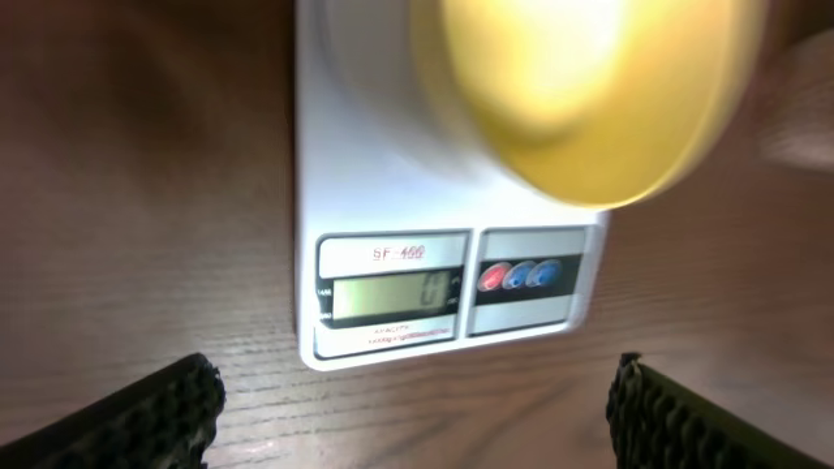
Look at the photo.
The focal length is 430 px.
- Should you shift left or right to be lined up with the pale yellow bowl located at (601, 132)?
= right
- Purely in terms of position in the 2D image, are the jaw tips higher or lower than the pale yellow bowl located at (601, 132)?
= Lower.
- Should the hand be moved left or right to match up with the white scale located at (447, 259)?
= right
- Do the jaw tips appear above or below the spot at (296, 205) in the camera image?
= Below.
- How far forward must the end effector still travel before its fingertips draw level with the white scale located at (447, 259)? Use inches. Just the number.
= 3.6
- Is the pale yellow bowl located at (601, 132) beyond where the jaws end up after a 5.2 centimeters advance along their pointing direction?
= Yep.
